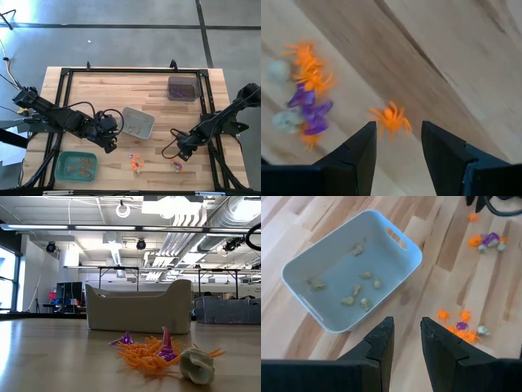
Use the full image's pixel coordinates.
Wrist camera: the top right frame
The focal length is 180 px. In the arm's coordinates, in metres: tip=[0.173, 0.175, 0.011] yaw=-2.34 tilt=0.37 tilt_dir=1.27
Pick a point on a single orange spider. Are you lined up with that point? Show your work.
Single orange spider: at (390, 118)
Where the gripper would land: (409, 110)
Error right in the image ≈ -0.013 m
Error up in the image ≈ -0.008 m
Image right, in the arm's axes = (cos(yaw), sin(yaw)) = (cos(-2.34), sin(-2.34)) = (-0.696, -0.718)
Image up, in the arm's axes = (-sin(yaw), cos(yaw)) = (0.718, -0.696)
Move = error right × image right + error up × image up = -0.013 × (-0.696, -0.718) + (-0.008) × (0.718, -0.696) = (0.003, 0.015) m
Target = tip + move = (0.173, 0.175) + (0.003, 0.015) = (0.176, 0.190) m
Distance to move = √(0.003² + 0.015²) = 0.015 m
Lined up (within 0.02 m)? 0.015 < 0.02, so yes
